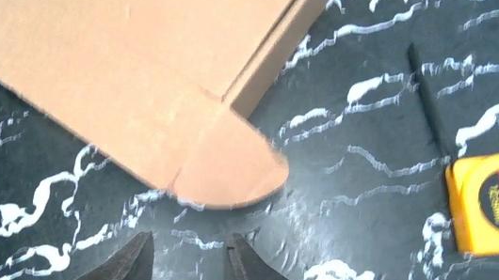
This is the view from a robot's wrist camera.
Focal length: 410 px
is it lined up with the plain brown cardboard box seen at <143, 48> within 2 inches or not
Yep.
How far forward is the plain brown cardboard box seen at <143, 48>, measured from the fingertips along where the gripper points (inches)? Reply in plain English.
Ignoring sideways offset, the plain brown cardboard box seen at <143, 48> is ahead of the fingertips along the gripper's pointing direction by 5.1 inches.
